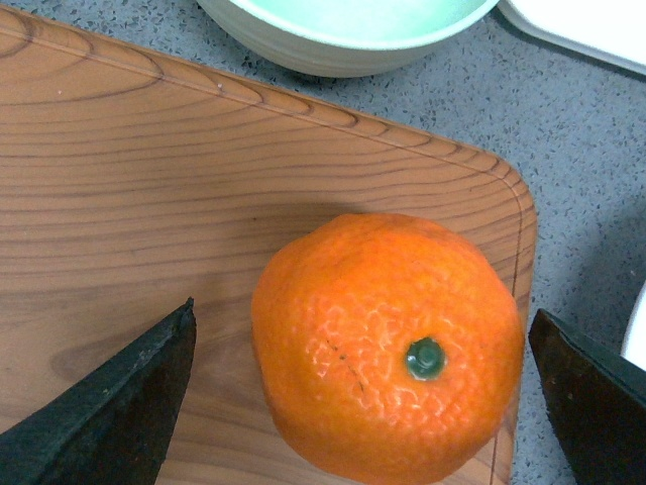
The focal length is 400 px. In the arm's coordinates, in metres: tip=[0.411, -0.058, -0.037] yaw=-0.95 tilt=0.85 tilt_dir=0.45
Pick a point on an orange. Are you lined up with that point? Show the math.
Orange: pixel (388, 344)
Going straight down, the gripper lands at: (363, 321)
Error right in the image ≈ 0.000 m
Error up in the image ≈ -0.007 m
Image right, in the arm's axes = (cos(yaw), sin(yaw)) = (cos(-0.95), sin(-0.95)) = (0.582, -0.813)
Image up, in the arm's axes = (-sin(yaw), cos(yaw)) = (0.813, 0.582)
Move = error right × image right + error up × image up = 0.000 × (0.582, -0.813) + (-0.007) × (0.813, 0.582) = (-0.006, -0.004) m
Goal = tip + move = (0.411, -0.058) + (-0.006, -0.004) = (0.405, -0.062) m
Length of the move = √((-0.006)² + (-0.004)²) = 0.007 m
Lined up (within 0.02 m)? 0.007 < 0.02, so yes
